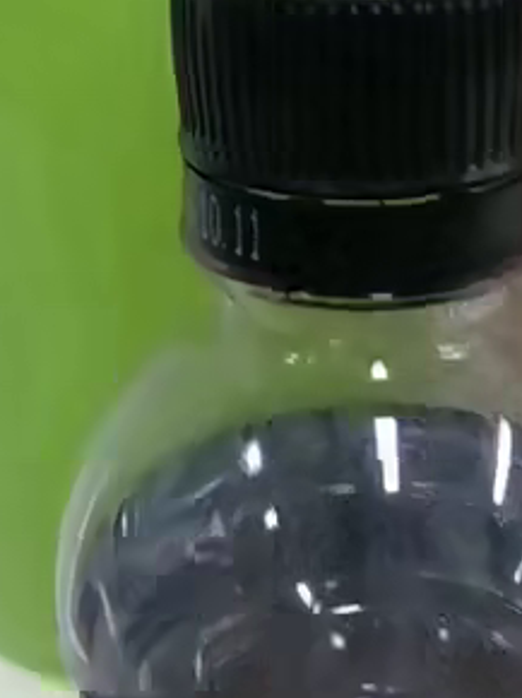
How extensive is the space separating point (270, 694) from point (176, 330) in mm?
113

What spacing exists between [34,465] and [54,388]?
23mm

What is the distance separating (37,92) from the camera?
168mm

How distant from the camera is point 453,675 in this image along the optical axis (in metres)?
0.08

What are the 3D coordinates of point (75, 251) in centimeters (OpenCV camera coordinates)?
(-3.3, -1.7, 18.2)

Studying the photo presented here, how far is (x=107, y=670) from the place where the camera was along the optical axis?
0.10 meters

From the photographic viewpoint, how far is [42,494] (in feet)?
0.71

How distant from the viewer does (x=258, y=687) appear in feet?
0.28

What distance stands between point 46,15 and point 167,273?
0.05m

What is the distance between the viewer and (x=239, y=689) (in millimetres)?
86

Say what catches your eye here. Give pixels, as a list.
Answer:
- bottle (364,655)

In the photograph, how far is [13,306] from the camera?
0.19 metres

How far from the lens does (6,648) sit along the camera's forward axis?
258mm

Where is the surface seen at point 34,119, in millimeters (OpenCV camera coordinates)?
(-37, -38, 170)
